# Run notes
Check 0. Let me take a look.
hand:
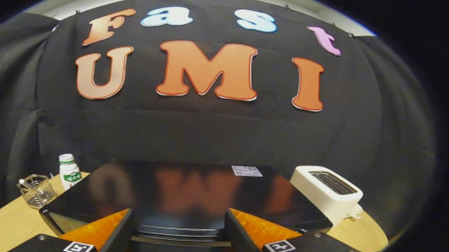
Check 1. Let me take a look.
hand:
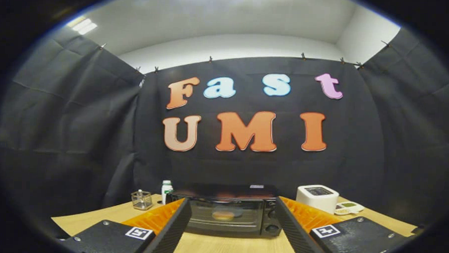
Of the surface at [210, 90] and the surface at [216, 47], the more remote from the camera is the surface at [216, 47].
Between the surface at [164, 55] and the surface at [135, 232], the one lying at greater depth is the surface at [164, 55].
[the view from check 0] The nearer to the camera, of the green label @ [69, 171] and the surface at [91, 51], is the green label @ [69, 171].
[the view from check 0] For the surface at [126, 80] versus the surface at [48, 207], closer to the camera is the surface at [48, 207].
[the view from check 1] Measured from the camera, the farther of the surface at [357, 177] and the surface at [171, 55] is the surface at [171, 55].
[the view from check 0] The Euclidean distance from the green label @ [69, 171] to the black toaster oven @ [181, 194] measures 308 mm.
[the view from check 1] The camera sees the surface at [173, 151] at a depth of 918 mm.
